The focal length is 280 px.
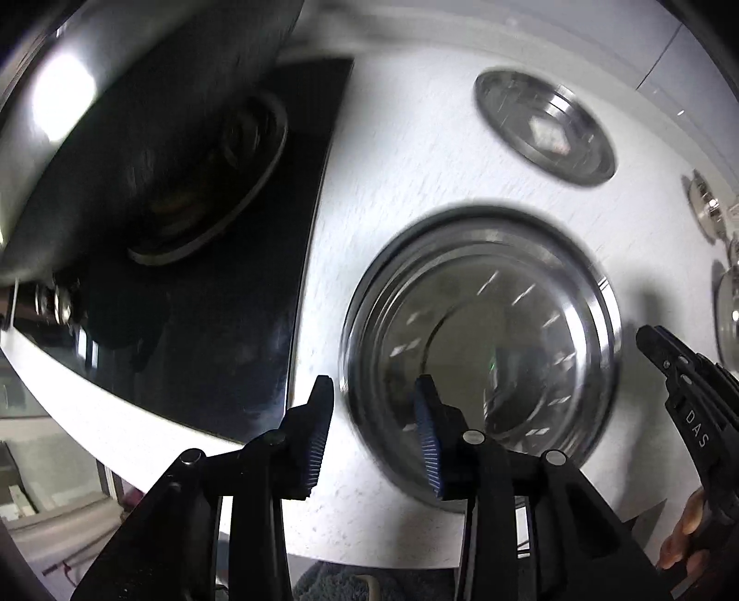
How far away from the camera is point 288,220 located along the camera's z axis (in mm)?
210

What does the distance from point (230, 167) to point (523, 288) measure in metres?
0.26

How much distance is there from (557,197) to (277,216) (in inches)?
9.96

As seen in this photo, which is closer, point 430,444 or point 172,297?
point 430,444

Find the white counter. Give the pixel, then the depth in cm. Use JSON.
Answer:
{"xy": [396, 153], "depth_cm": 22.1}

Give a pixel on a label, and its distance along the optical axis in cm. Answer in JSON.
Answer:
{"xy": [545, 124], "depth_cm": 22.3}

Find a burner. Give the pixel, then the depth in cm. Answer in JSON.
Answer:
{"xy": [213, 184], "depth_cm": 20.5}

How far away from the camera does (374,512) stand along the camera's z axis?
0.18 meters

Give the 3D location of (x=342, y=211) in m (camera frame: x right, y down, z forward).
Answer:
(-0.022, -0.079, 0.214)

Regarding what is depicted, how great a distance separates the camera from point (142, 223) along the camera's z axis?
0.20 m

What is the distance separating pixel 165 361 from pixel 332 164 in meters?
0.23

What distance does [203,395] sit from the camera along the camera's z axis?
190 millimetres

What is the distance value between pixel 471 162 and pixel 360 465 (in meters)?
0.26

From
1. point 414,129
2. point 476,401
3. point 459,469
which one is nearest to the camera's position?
point 459,469

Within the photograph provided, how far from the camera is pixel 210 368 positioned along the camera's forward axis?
0.19m

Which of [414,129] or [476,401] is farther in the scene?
[414,129]

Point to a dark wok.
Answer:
(115,115)

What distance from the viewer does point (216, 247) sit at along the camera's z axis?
20.9 cm

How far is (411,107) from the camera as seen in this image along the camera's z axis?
0.758 ft

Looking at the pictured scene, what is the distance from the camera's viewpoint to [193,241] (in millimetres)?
206

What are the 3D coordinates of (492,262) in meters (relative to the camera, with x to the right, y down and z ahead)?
(0.079, -0.032, 0.171)
